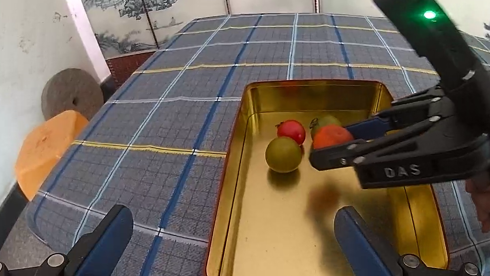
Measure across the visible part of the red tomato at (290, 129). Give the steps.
Actual size ~ 3.3 cm
Endpoints: (278, 124), (305, 135)
Size in the image = sqrt((305 - 278)**2 + (135 - 124)**2) = 29 px
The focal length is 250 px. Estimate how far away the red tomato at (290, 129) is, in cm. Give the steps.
Depth = focal length * actual size / size in the image = 250 * 3.3 / 29 = 28.4 cm
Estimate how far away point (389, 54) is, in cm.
40.9
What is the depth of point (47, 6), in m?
1.113
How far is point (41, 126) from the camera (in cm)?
77.1
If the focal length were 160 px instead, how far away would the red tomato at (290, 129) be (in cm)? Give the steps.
Depth = focal length * actual size / size in the image = 160 * 3.3 / 29 = 18.2 cm
